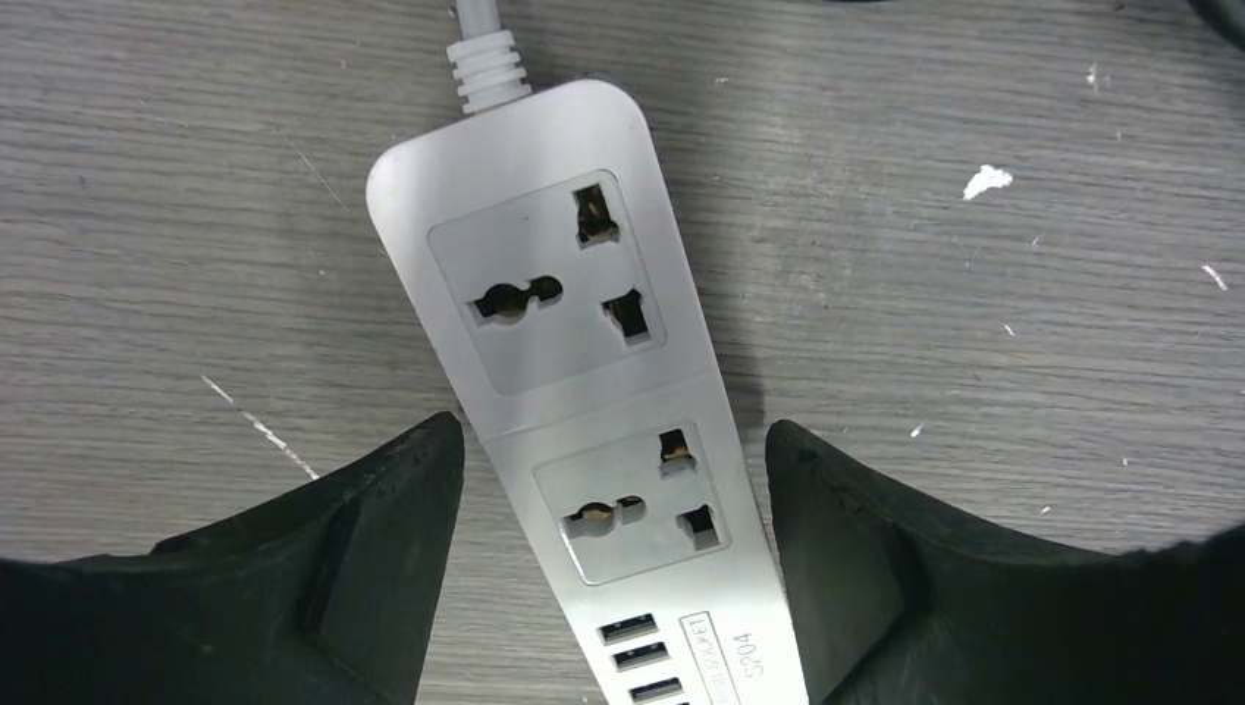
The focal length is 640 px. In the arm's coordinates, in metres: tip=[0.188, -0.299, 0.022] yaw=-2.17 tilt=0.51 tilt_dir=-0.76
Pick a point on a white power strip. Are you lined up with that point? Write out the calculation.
White power strip: at (516, 199)
Going straight down, the gripper lands at: (611, 432)
Error right in the picture ≈ -0.017 m
Error up in the picture ≈ 0.057 m
Picture right, in the arm's axes = (cos(yaw), sin(yaw)) = (cos(-2.17), sin(-2.17)) = (-0.564, -0.826)
Picture up, in the arm's axes = (-sin(yaw), cos(yaw)) = (0.826, -0.564)
Move = error right · picture right + error up · picture up = -0.017 · (-0.564, -0.826) + 0.057 · (0.826, -0.564) = (0.057, -0.018) m
New position = tip + move = (0.188, -0.299) + (0.057, -0.018) = (0.245, -0.317) m
Distance to move = √(0.057² + (-0.018)²) = 0.060 m
Lined up (within 0.02 m)? 0.060 ≥ 0.02, so no
